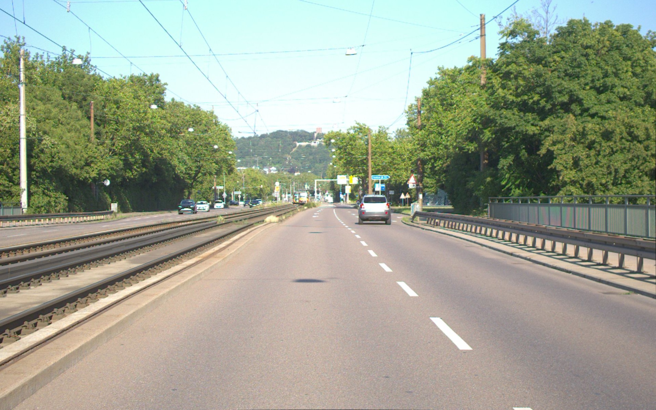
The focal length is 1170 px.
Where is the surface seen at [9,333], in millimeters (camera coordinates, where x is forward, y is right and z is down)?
(11670, -3150, 1315)

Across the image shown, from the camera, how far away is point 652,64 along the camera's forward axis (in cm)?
6029

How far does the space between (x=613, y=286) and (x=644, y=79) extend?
41.6 m

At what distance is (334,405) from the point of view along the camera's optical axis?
8536mm

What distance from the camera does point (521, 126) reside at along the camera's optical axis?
61.8 m

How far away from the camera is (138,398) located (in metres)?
8.61

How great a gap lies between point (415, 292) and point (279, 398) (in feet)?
30.0

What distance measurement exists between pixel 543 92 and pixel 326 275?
4014 centimetres

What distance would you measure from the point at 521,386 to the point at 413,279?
11.1 meters

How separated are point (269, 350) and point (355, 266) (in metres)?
12.7

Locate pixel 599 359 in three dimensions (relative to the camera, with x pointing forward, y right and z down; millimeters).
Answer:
(10858, 2533, 1466)

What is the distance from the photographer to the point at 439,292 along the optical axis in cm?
1782

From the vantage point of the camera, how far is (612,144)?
5358cm

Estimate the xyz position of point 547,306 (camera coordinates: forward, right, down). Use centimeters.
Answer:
(1597, 302, 143)

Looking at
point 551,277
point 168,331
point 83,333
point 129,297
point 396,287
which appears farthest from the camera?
point 551,277

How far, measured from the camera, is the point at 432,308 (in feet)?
50.2

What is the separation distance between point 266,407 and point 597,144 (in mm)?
48848

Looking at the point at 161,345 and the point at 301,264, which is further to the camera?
the point at 301,264

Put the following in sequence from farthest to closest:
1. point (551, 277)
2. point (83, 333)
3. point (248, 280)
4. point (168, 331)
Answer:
point (551, 277) → point (248, 280) → point (168, 331) → point (83, 333)

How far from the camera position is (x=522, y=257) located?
27.8 meters

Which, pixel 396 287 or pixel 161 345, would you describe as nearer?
pixel 161 345

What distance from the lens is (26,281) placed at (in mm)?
18123

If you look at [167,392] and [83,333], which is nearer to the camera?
[167,392]
